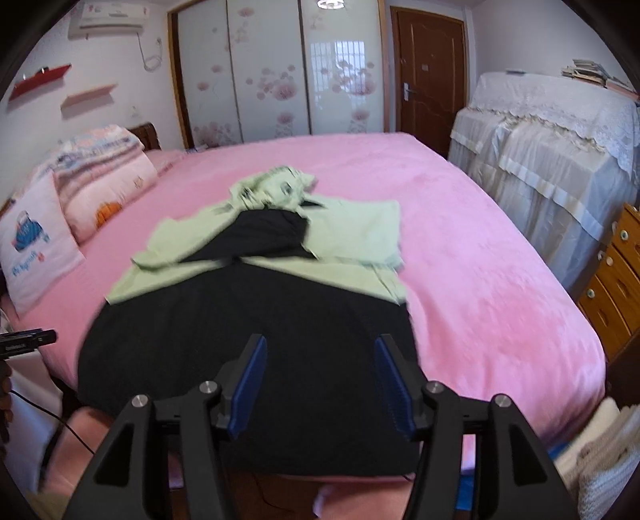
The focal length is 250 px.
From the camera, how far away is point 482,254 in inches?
15.17

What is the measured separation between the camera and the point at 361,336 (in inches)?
10.61

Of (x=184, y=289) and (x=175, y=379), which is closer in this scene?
(x=175, y=379)

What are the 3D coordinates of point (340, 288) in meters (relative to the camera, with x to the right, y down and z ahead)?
(0.028, 0.018, 0.336)

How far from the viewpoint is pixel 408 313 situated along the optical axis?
0.292 m

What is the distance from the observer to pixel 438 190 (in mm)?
610

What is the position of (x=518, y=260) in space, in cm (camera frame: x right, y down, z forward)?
(38.6, -2.8, 36.1)

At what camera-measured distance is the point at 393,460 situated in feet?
0.560

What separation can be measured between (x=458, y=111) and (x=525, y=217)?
215.7 centimetres

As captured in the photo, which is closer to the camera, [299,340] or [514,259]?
[299,340]

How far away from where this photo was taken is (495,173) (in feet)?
3.327

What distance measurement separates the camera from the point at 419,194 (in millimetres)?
591

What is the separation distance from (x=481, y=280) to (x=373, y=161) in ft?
2.265

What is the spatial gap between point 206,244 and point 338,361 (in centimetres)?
36.8

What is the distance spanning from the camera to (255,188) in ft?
2.271

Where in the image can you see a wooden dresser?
(615, 272)

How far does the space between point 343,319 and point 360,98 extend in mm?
2211
